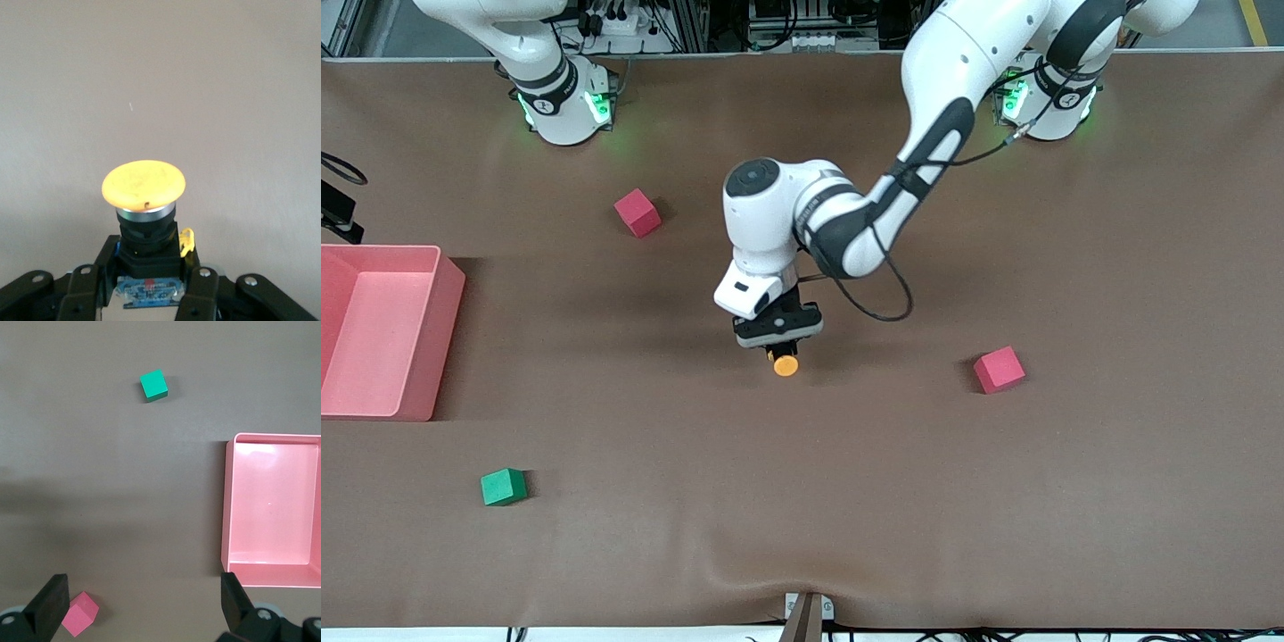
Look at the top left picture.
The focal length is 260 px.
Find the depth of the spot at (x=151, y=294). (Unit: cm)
13.7 cm
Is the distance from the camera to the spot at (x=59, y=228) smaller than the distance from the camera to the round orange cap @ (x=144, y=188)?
no
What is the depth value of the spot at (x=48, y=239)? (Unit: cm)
25.9 cm
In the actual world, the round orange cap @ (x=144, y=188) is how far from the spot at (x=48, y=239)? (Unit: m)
0.190 m
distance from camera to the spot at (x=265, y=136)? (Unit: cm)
27.9 cm
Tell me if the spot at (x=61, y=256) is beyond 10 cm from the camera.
yes
